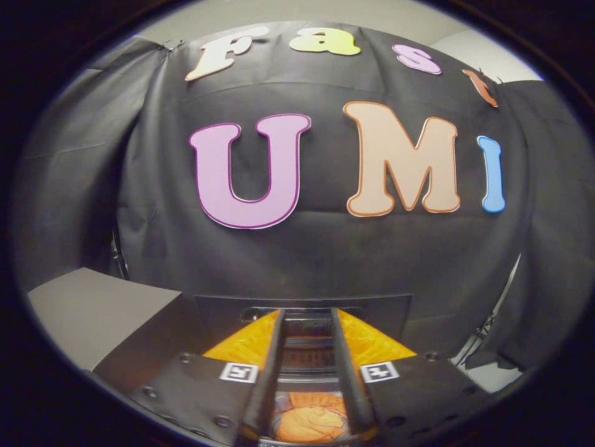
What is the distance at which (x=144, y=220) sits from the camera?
0.472 m

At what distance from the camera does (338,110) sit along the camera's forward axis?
383mm

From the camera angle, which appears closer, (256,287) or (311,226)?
(311,226)

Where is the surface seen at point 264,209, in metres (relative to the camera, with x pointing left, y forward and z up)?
(0.072, 0.443, 0.035)

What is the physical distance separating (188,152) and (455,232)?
0.744m

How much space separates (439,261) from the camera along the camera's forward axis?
1.450 feet

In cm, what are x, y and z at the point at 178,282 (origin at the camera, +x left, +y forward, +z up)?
(37.0, 52.4, -20.1)

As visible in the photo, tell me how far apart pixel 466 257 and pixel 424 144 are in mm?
388

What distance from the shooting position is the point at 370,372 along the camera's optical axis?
56 mm

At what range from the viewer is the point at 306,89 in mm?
383

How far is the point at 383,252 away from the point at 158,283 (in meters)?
0.675

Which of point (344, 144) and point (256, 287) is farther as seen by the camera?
point (256, 287)

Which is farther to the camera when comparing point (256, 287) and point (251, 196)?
point (256, 287)

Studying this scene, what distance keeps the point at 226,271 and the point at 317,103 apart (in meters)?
0.523

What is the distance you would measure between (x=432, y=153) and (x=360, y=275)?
1.267ft

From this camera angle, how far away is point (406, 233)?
0.431m

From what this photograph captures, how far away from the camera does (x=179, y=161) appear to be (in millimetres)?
452

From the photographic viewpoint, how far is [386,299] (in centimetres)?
25.8

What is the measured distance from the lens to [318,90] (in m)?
0.382

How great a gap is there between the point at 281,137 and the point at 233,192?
17.6cm

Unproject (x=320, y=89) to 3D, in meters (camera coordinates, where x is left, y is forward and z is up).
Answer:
(-0.044, 0.381, 0.369)
